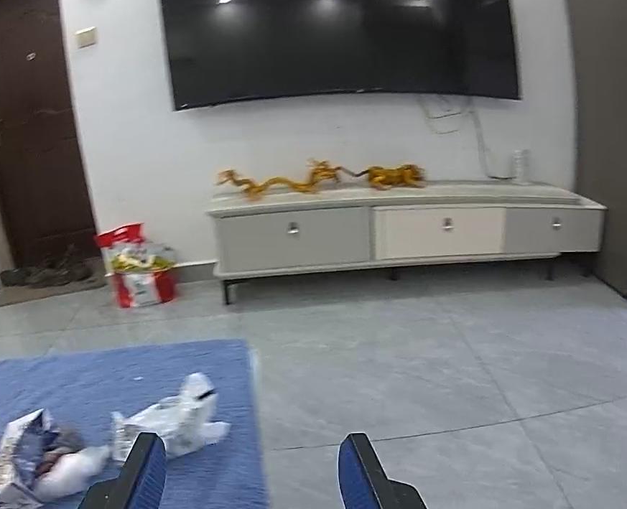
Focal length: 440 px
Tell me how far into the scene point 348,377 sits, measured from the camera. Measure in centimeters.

Approximately 125.3 cm

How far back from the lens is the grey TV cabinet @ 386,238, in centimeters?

Approximately 175.7 cm

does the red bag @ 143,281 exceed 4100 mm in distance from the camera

No

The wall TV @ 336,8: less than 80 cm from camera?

No

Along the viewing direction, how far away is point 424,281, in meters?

Approximately 1.907 m

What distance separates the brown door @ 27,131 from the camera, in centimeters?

Approximately 229.0 cm

